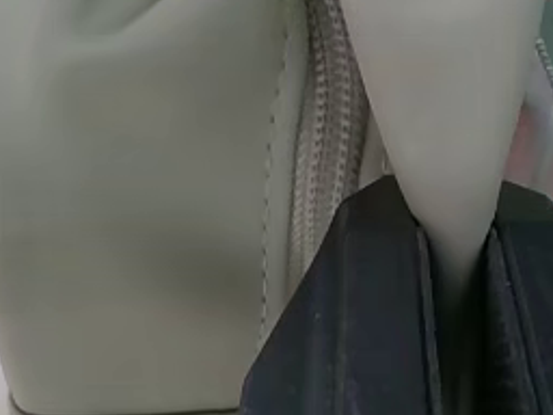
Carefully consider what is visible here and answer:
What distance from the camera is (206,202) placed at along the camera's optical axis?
102 mm

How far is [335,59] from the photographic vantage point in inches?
3.71

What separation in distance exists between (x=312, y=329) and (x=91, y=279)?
1.77 inches

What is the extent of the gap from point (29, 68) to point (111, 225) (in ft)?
0.067

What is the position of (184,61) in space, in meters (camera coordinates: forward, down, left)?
(0.096, -0.016, 0.010)

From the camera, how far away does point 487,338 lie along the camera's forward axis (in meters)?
0.072

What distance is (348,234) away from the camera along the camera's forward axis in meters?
0.078

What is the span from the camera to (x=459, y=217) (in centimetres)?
7.7

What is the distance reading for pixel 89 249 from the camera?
0.104 metres

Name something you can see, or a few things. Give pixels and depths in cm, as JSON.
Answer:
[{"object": "zipper", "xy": [325, 74], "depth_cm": 9.6}]

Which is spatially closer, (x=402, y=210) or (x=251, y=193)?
(x=402, y=210)

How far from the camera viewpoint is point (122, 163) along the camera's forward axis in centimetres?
9.9

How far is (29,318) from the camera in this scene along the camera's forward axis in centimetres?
10.8

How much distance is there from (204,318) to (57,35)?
39mm

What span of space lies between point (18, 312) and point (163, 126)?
0.100ft

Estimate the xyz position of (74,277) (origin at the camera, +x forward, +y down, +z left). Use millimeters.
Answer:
(106, 8, 24)
